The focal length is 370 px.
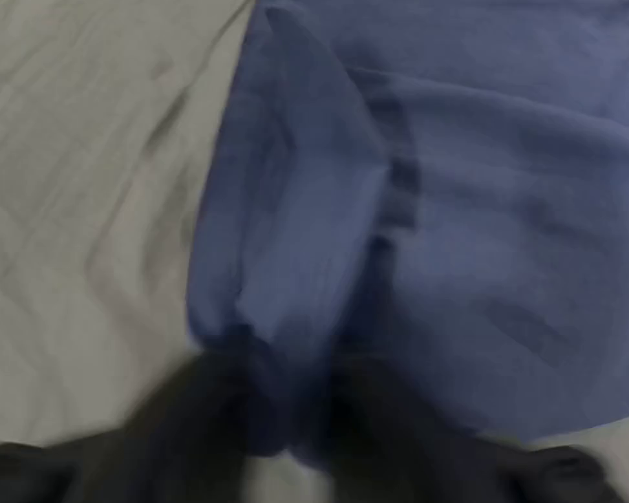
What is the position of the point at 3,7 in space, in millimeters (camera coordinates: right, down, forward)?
(-222, -159, 153)

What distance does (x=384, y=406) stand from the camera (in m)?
0.075

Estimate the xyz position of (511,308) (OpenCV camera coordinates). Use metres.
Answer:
(0.077, 0.025, 0.134)

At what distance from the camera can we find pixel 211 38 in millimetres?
153

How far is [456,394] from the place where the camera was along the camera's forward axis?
0.130 meters

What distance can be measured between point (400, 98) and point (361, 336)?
0.101 metres

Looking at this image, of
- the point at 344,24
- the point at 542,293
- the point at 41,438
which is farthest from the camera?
the point at 344,24

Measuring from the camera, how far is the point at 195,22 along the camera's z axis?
0.509 feet

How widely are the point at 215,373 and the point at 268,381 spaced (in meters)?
0.015

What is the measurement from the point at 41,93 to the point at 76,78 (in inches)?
0.84

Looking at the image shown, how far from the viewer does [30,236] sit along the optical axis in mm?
122

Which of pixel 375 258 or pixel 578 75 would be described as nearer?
pixel 375 258

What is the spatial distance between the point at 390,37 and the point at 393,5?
0.029 m

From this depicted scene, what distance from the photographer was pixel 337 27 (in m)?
0.160

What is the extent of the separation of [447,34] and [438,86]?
0.044 m

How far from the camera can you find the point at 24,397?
0.349 feet

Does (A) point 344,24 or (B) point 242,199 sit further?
(A) point 344,24

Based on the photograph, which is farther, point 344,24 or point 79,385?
point 344,24

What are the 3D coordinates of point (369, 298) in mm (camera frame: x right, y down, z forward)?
(20, 17, 134)

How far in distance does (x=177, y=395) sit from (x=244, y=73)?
133 mm

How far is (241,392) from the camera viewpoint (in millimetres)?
86

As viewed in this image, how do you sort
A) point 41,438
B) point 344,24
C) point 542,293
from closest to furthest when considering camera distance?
point 41,438 < point 542,293 < point 344,24

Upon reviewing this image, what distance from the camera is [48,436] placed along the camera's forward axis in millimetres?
104
